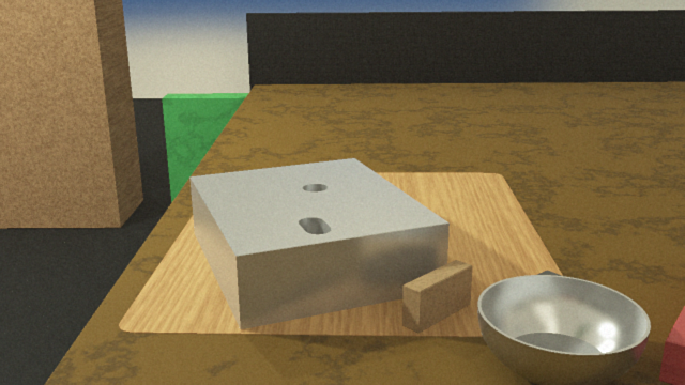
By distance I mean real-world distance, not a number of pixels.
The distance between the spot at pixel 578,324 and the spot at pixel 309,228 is 23.1 cm.
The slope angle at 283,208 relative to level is 0 deg.
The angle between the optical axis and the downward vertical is 71 deg.
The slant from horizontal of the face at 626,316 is 78 deg.
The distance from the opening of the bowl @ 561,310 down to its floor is 3.8 cm.
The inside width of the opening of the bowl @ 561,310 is 10.9 cm.
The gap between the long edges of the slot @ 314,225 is 2.2 cm.
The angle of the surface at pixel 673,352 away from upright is 0 deg.
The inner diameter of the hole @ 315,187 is 2.5 cm.
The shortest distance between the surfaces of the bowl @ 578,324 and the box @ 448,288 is 4.1 cm.
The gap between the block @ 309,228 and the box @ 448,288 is 1.5 cm.
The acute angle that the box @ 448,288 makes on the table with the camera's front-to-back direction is 46 deg.
